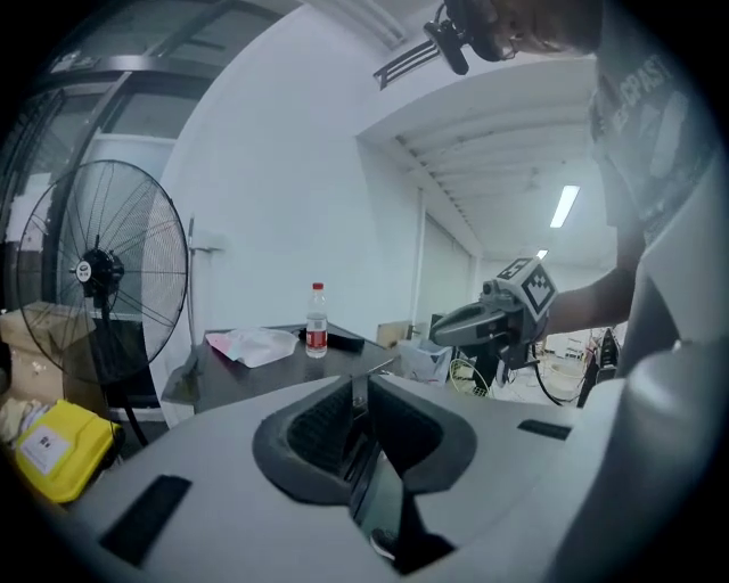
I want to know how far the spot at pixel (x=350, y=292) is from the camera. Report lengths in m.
Roughly 1.365 metres.
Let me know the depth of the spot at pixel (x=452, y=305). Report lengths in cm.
368.2 centimetres, roughly.
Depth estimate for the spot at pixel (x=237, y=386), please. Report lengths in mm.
That's 292 millimetres.
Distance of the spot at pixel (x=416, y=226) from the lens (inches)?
Close to 77.4 inches.
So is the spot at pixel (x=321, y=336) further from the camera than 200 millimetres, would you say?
yes
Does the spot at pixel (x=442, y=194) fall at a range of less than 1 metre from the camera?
no
